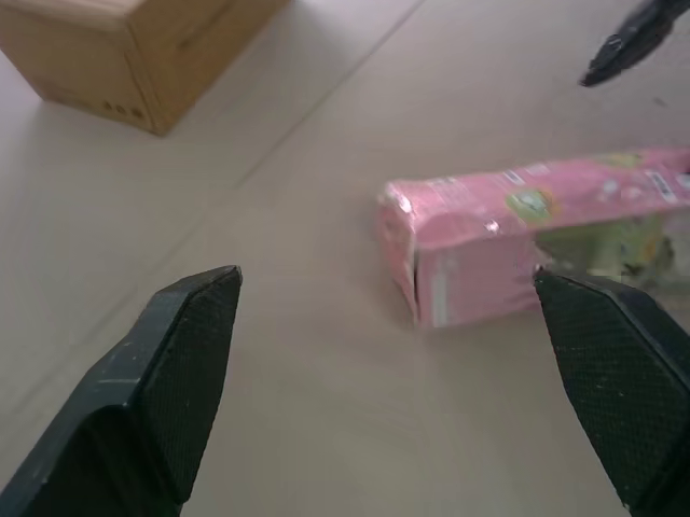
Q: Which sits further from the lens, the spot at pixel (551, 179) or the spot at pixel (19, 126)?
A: the spot at pixel (19, 126)
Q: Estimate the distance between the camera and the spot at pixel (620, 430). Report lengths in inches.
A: approximately 2.7 inches
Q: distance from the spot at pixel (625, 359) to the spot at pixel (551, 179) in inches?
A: approximately 6.3 inches
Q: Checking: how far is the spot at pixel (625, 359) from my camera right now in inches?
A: approximately 2.7 inches
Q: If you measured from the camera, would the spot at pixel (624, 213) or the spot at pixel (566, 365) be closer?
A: the spot at pixel (566, 365)
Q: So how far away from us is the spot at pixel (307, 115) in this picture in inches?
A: approximately 12.2 inches
